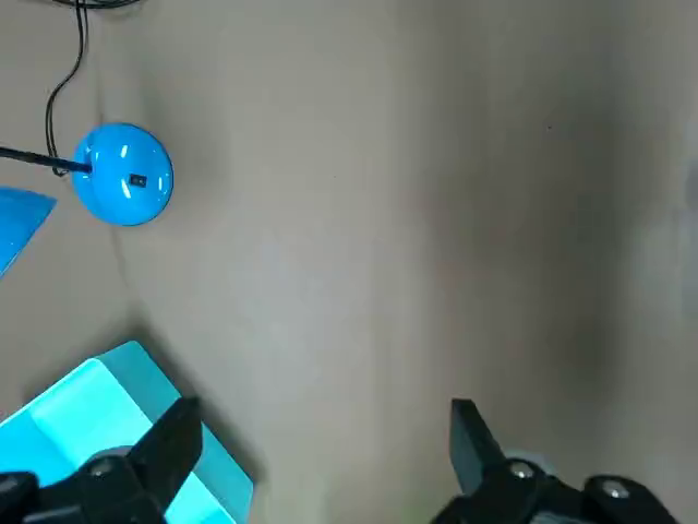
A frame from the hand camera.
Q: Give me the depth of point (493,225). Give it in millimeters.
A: Roughly 597 mm.
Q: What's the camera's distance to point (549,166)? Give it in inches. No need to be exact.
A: That's 23 in.
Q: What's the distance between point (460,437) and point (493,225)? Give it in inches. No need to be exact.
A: My estimate is 20 in.
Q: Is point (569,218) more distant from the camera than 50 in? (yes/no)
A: No.
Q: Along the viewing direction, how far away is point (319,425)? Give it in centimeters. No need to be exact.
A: It's roughly 66 cm from the lens.
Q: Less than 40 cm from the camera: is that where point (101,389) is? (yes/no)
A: No.
